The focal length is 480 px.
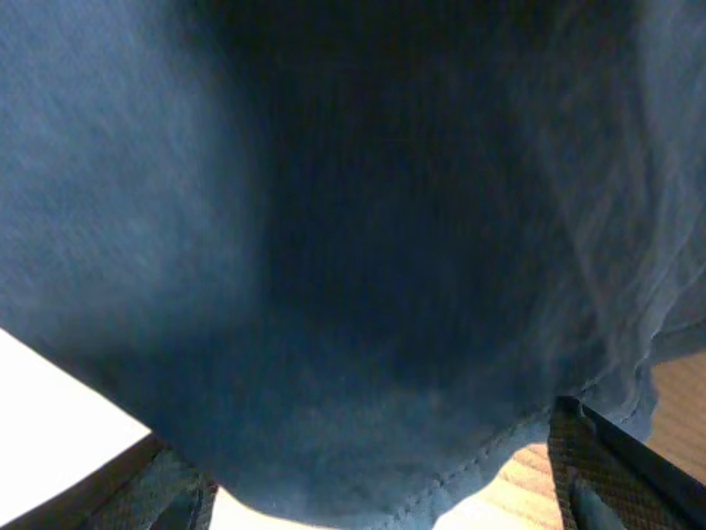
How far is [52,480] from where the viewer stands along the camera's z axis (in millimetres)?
114

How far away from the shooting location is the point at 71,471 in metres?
0.115

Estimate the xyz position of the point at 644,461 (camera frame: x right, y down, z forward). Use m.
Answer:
(0.043, 0.029, 0.068)

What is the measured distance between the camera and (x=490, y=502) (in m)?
0.164

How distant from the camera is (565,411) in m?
0.088

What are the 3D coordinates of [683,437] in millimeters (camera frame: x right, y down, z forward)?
(143, 75, 197)

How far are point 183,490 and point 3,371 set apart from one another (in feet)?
0.179

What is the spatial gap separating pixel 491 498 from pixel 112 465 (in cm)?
13.7

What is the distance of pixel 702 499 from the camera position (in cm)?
5.9

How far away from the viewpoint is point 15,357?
0.347 feet

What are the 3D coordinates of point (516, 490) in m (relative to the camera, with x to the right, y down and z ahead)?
(0.059, 0.081, 0.168)

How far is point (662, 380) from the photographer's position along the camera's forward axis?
18.4cm

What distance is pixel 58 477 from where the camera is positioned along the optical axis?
114 mm

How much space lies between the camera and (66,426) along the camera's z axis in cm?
11.2
